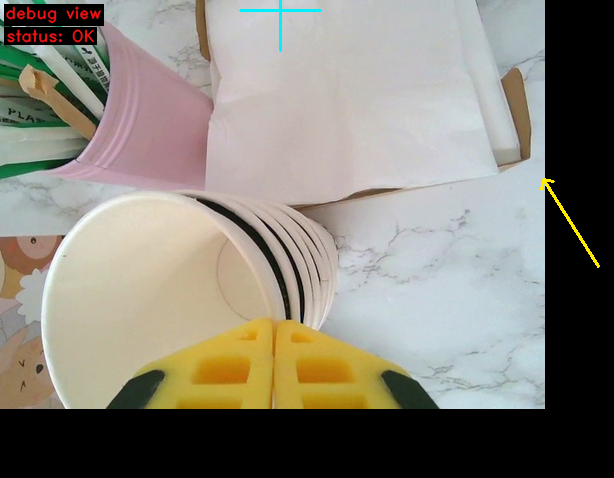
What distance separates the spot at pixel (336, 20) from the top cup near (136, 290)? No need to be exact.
approximately 0.24 metres
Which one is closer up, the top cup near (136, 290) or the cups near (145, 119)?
the top cup
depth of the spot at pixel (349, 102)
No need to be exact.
approximately 0.25 metres
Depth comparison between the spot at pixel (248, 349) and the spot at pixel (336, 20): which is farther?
the spot at pixel (336, 20)
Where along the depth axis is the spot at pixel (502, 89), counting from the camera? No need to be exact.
approximately 0.23 metres
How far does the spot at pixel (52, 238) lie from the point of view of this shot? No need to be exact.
approximately 0.31 metres
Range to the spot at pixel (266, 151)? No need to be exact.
approximately 0.26 metres
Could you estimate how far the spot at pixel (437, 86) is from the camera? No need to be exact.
approximately 0.24 metres
